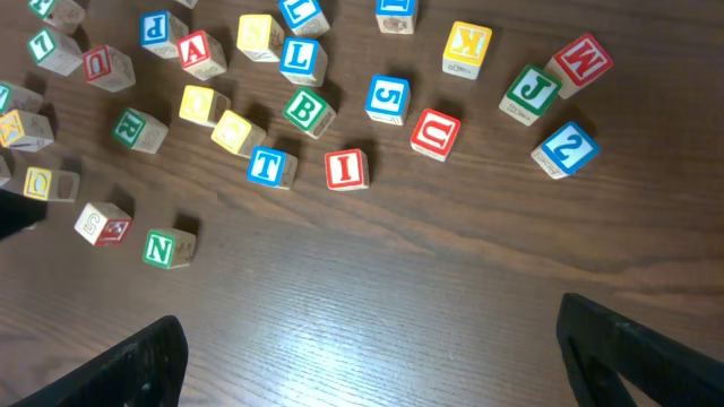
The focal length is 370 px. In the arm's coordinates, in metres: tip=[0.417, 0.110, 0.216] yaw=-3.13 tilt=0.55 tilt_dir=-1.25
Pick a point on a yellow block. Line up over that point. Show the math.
Yellow block: pixel (468, 41)
Going straight down, the gripper lands at: (409, 267)
Offset right in the picture ≈ 0.050 m
Offset up in the picture ≈ 0.174 m
Picture right, in the arm's axes = (cos(yaw), sin(yaw)) = (cos(-3.13), sin(-3.13)) = (-1.000, -0.012)
Picture up, in the arm's axes = (-sin(yaw), cos(yaw)) = (0.012, -1.000)
Move = offset right · picture right + offset up · picture up = 0.050 · (-1.000, -0.012) + 0.174 · (0.012, -1.000) = (-0.048, -0.175) m
Target = tip + move = (0.417, 0.110) + (-0.048, -0.175) = (0.369, -0.065) m
Length of the move = √((-0.048)² + (-0.175)²) = 0.181 m
Lined up before moving (within 0.02 m)? 0.181 ≥ 0.02, so no
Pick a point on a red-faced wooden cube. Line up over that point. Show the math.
Red-faced wooden cube: pixel (106, 62)
Going straight down, the gripper lands at: (409, 267)
Offset right in the picture ≈ -0.280 m
Offset up in the picture ≈ 0.189 m
Picture right, in the arm's axes = (cos(yaw), sin(yaw)) = (cos(-3.13), sin(-3.13)) = (-1.000, -0.012)
Picture up, in the arm's axes = (-sin(yaw), cos(yaw)) = (0.012, -1.000)
Move = offset right · picture right + offset up · picture up = -0.280 · (-1.000, -0.012) + 0.189 · (0.012, -1.000) = (0.282, -0.186) m
Target = tip + move = (0.417, 0.110) + (0.282, -0.186) = (0.699, -0.076) m
Length of the move = √(0.282² + (-0.186)²) = 0.338 m
Lined up before moving (within 0.02 m)? 0.338 ≥ 0.02, so no
